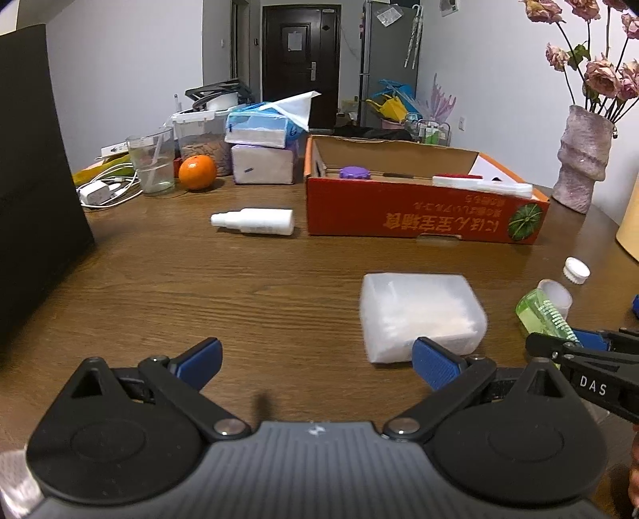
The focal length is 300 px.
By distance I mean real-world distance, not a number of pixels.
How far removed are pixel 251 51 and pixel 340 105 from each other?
1628 mm

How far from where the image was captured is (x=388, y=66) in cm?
240.8

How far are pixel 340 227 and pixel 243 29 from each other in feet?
13.617

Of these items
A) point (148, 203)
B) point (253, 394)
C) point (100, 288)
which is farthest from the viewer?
point (148, 203)

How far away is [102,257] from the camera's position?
0.302 meters

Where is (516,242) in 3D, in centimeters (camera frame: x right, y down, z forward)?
(27.4, -3.2, 34.8)

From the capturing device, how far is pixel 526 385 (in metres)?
0.068

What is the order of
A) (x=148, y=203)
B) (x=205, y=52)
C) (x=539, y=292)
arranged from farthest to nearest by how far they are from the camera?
(x=205, y=52)
(x=148, y=203)
(x=539, y=292)

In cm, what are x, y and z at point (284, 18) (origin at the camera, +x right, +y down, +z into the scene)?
(-50.2, -372.8, 332.3)

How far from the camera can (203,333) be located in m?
0.222

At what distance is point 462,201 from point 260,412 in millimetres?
297

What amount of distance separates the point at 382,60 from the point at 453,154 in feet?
8.632

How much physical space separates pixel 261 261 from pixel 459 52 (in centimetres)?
212.0

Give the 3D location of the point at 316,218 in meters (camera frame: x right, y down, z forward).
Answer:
(-0.003, -0.053, 0.327)

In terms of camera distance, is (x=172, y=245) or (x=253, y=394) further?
(x=172, y=245)

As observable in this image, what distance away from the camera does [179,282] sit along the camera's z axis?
0.271 m

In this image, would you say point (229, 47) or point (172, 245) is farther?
point (229, 47)

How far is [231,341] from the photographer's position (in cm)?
21.7

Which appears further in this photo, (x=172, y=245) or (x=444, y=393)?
(x=172, y=245)

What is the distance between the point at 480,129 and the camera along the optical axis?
1405mm

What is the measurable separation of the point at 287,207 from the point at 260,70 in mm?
4585

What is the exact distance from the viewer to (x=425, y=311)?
19.3 centimetres

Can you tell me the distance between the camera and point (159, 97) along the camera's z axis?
215.4cm
